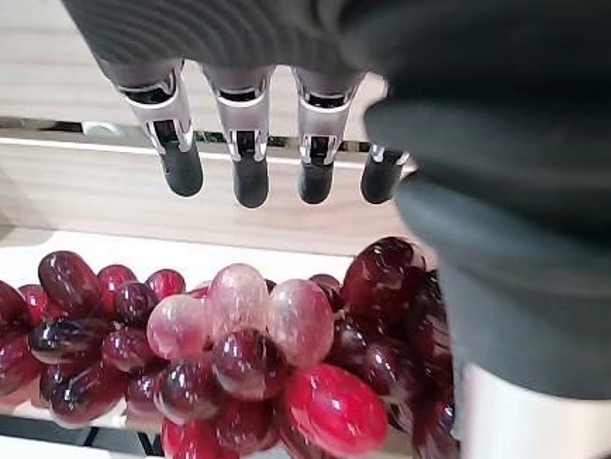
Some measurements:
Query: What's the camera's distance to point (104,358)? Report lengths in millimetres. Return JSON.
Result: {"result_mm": 170}
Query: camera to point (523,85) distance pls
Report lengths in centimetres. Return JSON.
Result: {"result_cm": 5.0}
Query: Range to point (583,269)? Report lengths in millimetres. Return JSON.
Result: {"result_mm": 50}
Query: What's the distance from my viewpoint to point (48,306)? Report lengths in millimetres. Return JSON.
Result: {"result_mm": 191}
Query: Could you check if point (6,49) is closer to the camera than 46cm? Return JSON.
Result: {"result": true}
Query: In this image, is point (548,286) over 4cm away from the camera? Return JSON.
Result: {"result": true}
